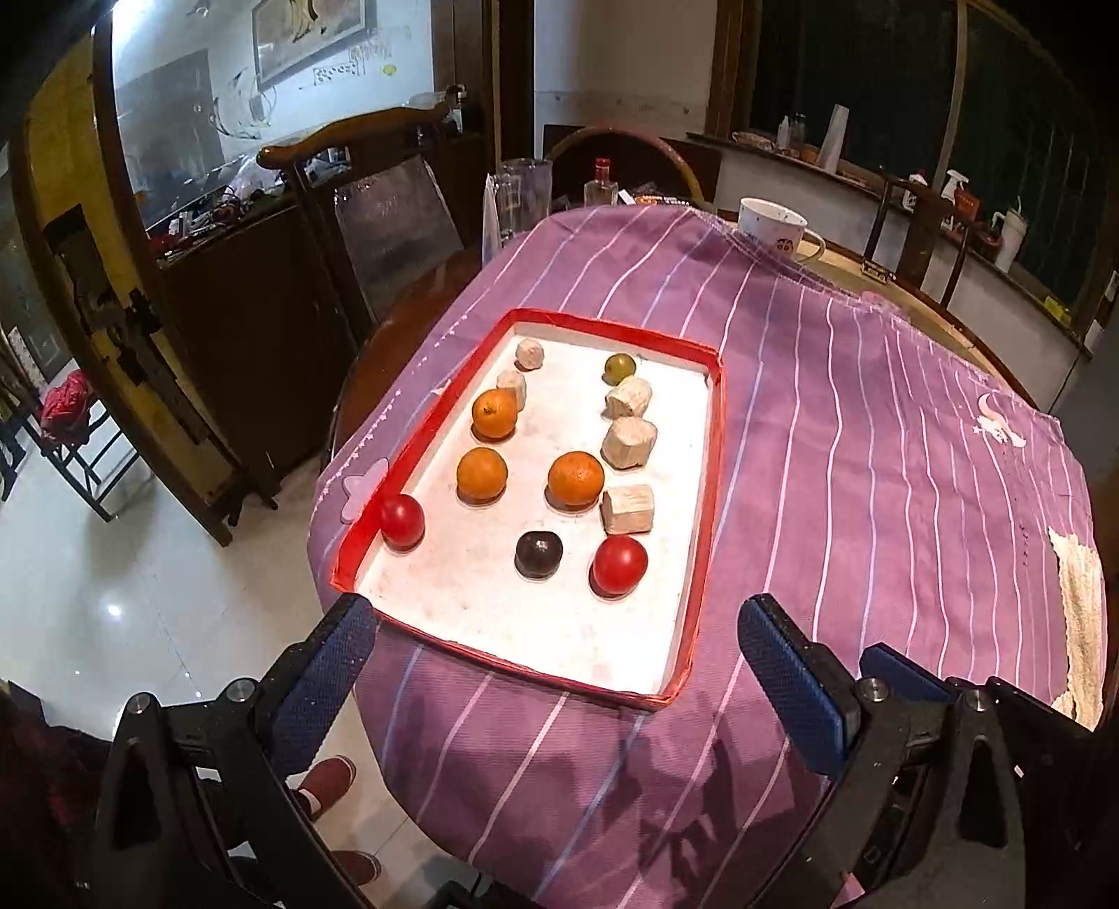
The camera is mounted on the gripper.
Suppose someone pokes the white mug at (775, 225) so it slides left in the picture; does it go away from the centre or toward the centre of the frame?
Toward the centre.

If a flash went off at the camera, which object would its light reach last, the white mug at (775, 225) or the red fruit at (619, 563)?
The white mug.

